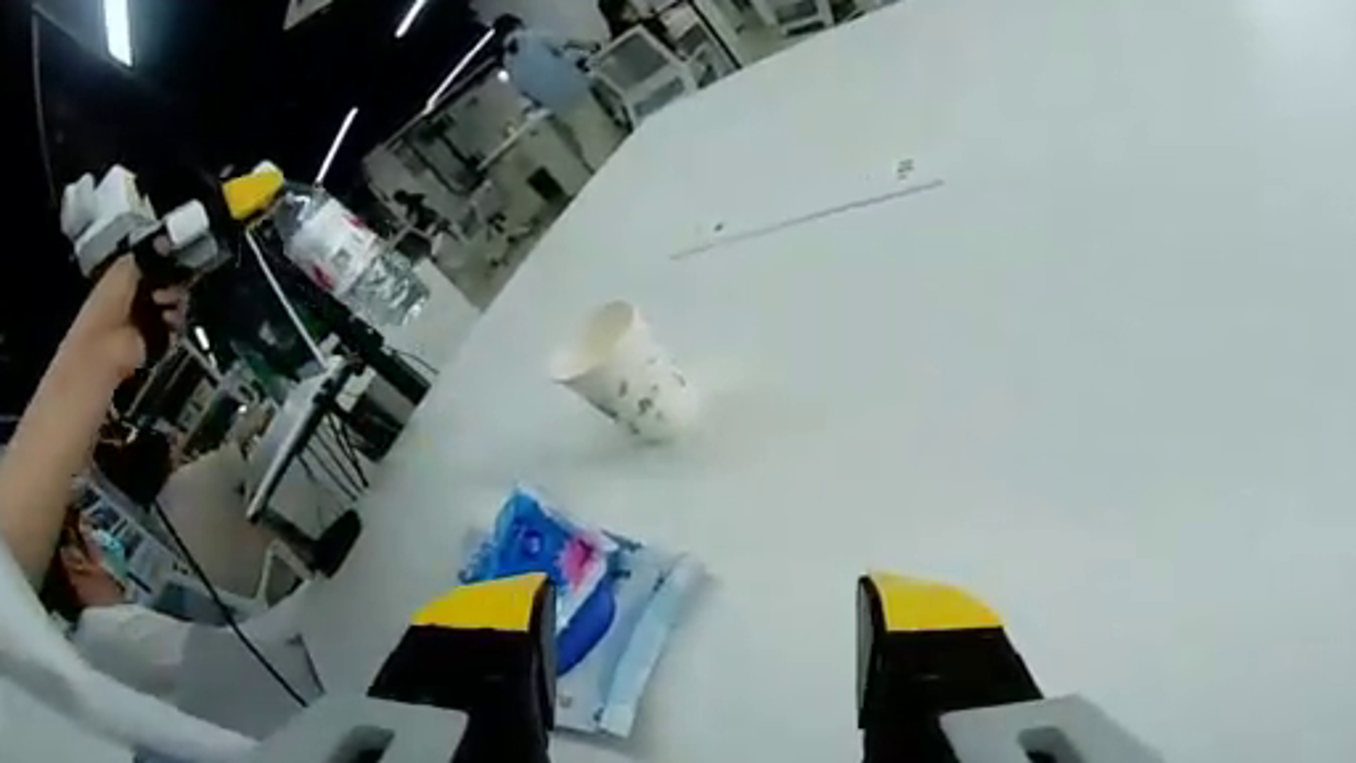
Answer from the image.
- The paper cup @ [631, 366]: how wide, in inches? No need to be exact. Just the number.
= 2
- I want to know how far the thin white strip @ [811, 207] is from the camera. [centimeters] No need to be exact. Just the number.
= 47
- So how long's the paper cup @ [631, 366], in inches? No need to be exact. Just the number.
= 4
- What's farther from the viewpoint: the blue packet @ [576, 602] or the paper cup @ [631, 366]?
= paper cup
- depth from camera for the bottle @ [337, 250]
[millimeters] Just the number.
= 351
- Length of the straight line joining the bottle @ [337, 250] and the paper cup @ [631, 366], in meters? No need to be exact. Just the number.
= 0.24
